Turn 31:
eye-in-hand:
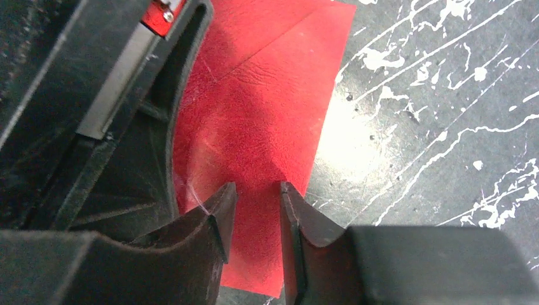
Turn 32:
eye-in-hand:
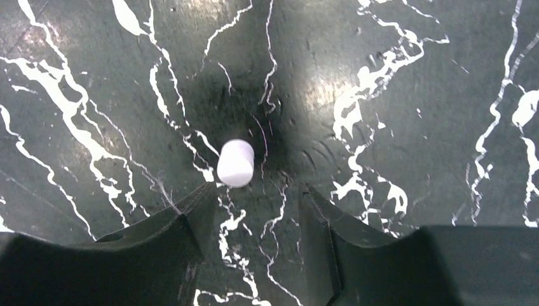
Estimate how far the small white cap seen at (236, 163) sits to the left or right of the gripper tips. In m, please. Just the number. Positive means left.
+0.010
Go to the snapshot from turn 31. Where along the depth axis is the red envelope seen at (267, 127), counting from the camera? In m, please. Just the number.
0.145
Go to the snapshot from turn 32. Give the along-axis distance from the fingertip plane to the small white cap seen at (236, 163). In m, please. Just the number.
0.011
